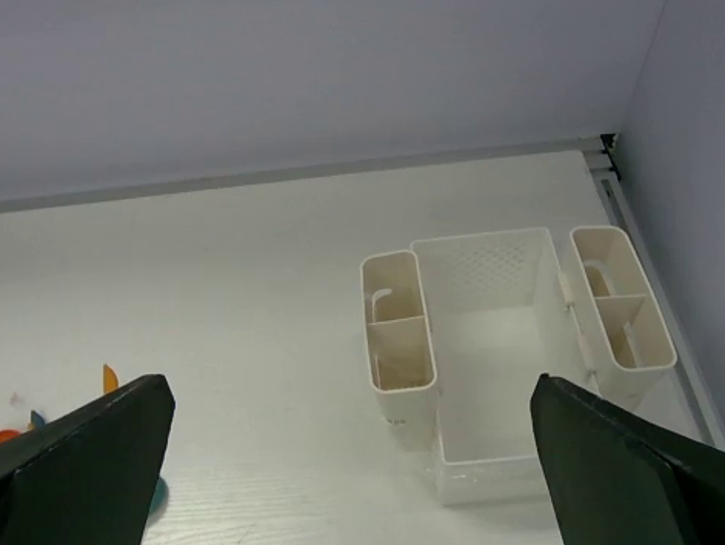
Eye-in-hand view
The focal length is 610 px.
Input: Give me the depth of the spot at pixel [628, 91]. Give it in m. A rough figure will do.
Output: The depth is 0.70 m.
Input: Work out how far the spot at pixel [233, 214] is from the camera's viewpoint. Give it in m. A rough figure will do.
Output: 0.69 m from the camera.
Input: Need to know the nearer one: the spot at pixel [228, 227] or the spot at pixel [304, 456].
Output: The spot at pixel [304, 456] is closest.
